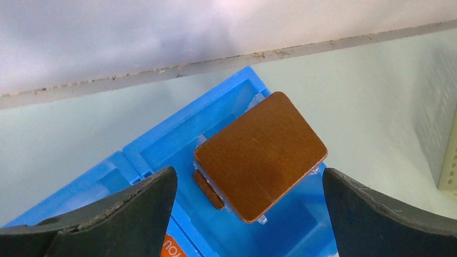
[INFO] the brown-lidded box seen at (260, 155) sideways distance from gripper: Right: 0.7 centimeters.
